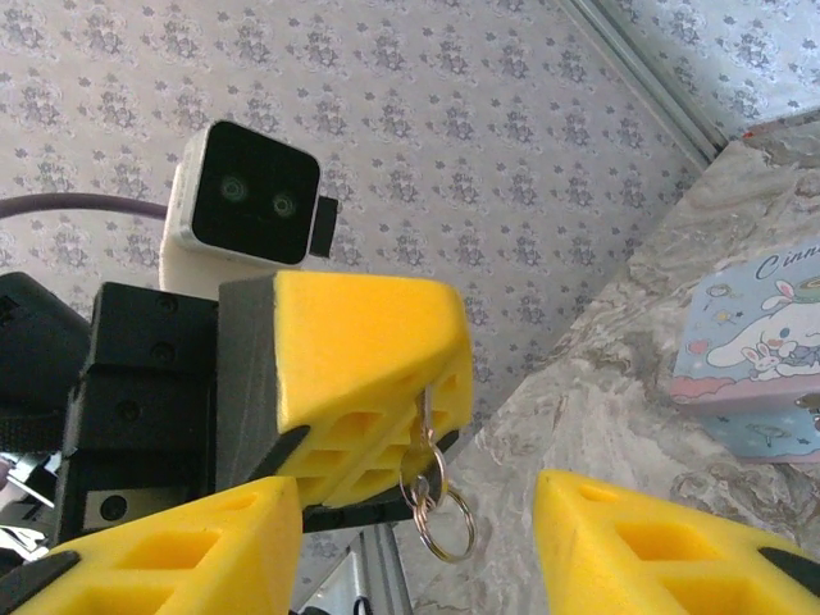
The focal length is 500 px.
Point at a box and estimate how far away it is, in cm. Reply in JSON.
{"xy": [747, 368], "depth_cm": 31.1}
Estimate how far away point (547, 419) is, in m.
0.57
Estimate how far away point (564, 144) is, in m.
0.71
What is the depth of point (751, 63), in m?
0.59
